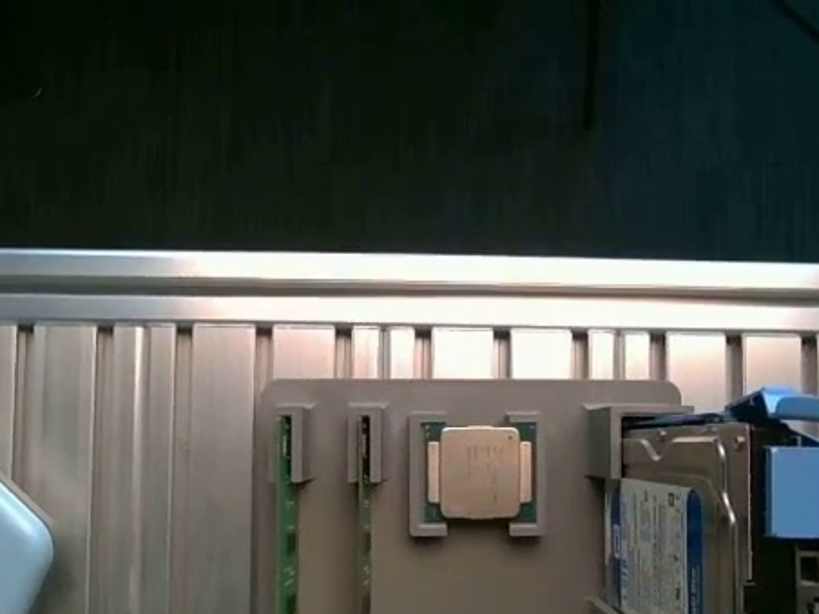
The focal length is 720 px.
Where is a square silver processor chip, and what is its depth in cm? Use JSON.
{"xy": [477, 455], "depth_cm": 33.6}
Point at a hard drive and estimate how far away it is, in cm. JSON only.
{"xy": [722, 504], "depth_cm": 21.7}
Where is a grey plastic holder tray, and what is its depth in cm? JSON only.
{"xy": [490, 594], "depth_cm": 34.7}
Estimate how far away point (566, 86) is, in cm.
125.9
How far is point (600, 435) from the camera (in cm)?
33.1
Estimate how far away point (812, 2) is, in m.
1.30
